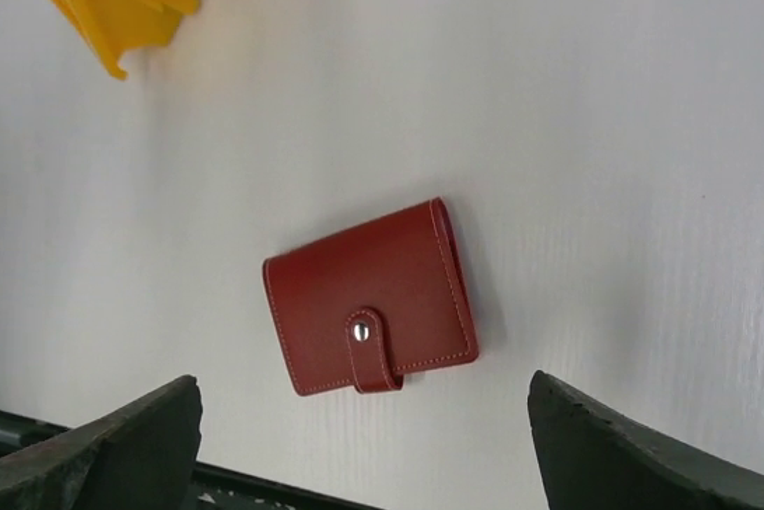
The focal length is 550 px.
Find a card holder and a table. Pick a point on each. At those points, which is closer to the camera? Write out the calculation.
Card holder: pixel (371, 315), depth ≈ 26.0 cm
Table: pixel (605, 139), depth ≈ 22.3 cm
Comparison: 22.3 < 26.0
Closer to the camera: table
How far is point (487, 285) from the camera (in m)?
0.252
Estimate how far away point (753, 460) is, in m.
0.209
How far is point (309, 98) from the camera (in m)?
0.287
